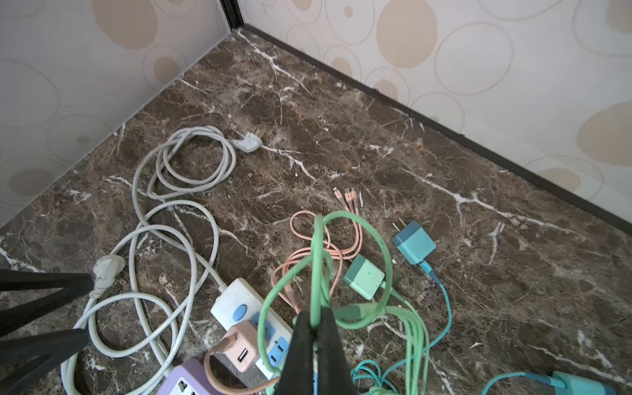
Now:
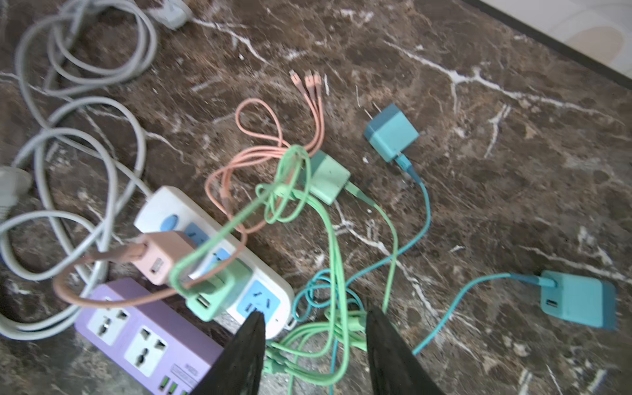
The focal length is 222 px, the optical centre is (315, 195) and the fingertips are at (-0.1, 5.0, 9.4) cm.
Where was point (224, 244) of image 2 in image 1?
[284, 333]
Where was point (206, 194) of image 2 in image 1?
[265, 284]
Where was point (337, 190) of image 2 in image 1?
[375, 288]
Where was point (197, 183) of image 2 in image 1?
[258, 274]
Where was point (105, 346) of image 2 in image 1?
out of view
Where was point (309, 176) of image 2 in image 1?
[353, 276]
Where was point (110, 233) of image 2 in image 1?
[188, 317]
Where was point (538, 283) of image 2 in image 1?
[550, 383]
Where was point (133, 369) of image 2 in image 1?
out of view
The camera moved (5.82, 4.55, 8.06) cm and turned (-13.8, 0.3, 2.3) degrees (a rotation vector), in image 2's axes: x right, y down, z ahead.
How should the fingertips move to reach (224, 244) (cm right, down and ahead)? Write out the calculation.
Same point in image 1: (284, 333)
Lens distortion: small
Without the rotation = (284, 333) rotated by (13.8, -0.3, -2.3) degrees = (290, 268)
Shift in x = 290 - 224 = 66 px
Pixels from centre = 290 - 315 = -25 px
Depth = (focal length * move right - pixels from centre * move ahead) / shift = (222 * 5.82 - (-25) * 8.06) / 66 = (1292.04 - (-201.5)) / 66 = 1493.54 / 66 = 22.6 cm
Right of the camera: about -9.3 cm
Down from the camera: about 4.7 cm
Offset = (right, down, depth) - fingertips = (-9.3, 4.7, 22.6) - (-0.1, 5.0, 9.4) = (-9.2, -0.3, 13.2) cm
Between the fingers? no
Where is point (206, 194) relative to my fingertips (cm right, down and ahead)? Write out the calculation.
Same point in image 1: (265, 284)
Lens distortion: small
Without the rotation = (265, 284) rotated by (13.8, -0.3, -2.3) degrees = (269, 228)
Shift in x = 269 - 206 = 63 px
Pixels from centre = 269 - 315 = -46 px
Depth = (focal length * move right - pixels from centre * move ahead) / shift = (222 * 5.82 - (-46) * 8.06) / 63 = (1292.04 - (-370.76)) / 63 = 1662.8 / 63 = 26.4 cm
Right of the camera = (x - centre x) * depth / focal length = (206 - 315) * 26.4 / 222 = -13.0 cm
Down from the camera = (y - centre y) * depth / focal length = (194 - 195) * 26.4 / 222 = -0.1 cm
Offset = (right, down, depth) - fingertips = (-13.0, -0.1, 26.4) - (-0.1, 5.0, 9.4) = (-12.9, -5.1, 17.0) cm
Between the fingers? no
